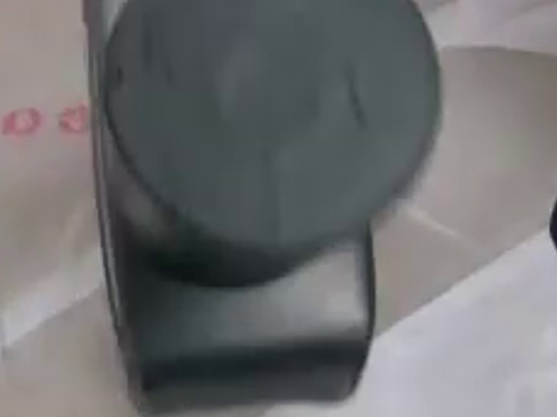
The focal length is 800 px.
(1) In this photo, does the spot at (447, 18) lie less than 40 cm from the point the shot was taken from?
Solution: Yes.
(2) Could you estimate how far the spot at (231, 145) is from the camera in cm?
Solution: 6.6
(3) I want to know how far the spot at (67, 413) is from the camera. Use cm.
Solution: 18.0
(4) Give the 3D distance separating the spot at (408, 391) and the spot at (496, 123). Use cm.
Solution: 8.0
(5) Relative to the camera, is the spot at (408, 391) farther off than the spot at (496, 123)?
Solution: No.
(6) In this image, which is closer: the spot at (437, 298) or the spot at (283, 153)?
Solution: spot at (283, 153)
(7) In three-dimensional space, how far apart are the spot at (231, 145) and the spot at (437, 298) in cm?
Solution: 12.9
